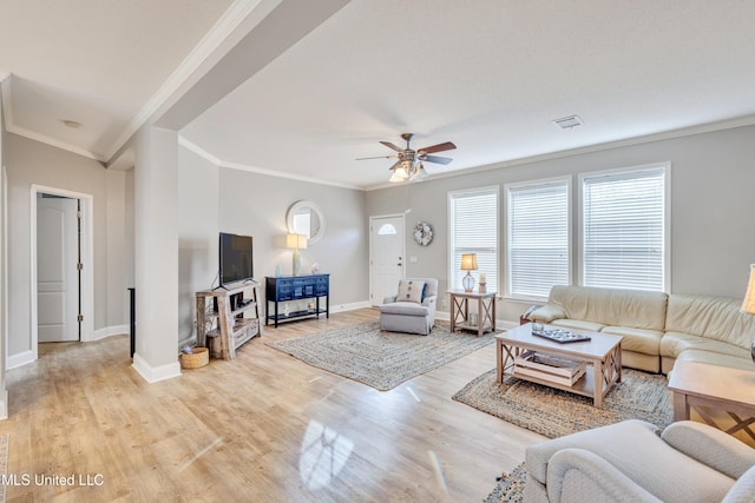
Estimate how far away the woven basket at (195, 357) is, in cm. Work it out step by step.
Edges: (178, 357), (209, 357)
Real span ≈ 32.4 cm
Span in the image = 209 − 178 = 31 px
Focal length ≈ 350 px
Depth = focal length × real span / span in the image = 350 × 32.4 / 31 = 365.8 cm
